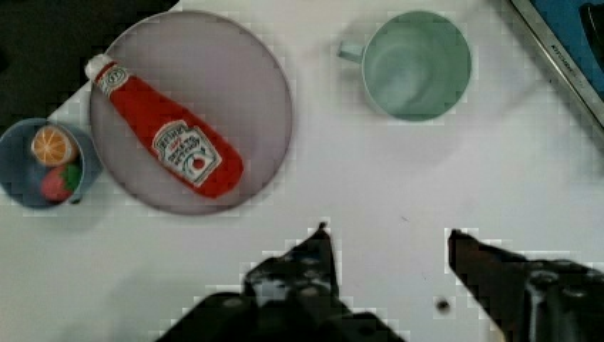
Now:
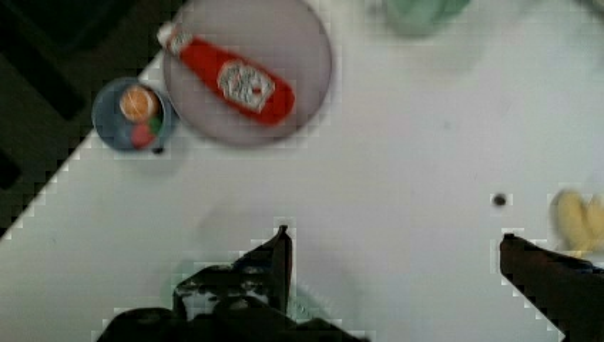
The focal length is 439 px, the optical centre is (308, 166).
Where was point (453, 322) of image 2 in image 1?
hidden
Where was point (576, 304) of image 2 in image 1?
on the gripper
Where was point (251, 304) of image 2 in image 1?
on the gripper
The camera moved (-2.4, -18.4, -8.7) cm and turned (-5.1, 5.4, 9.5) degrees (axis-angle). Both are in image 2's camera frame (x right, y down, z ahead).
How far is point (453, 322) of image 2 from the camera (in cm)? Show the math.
Same point in image 1: hidden, so can't triangulate
Depth by eye ≈ 63.6 cm
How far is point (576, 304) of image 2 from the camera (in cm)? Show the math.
Same point in image 1: it moves with the camera, so can't triangulate
Depth by eye ≈ 12.9 cm
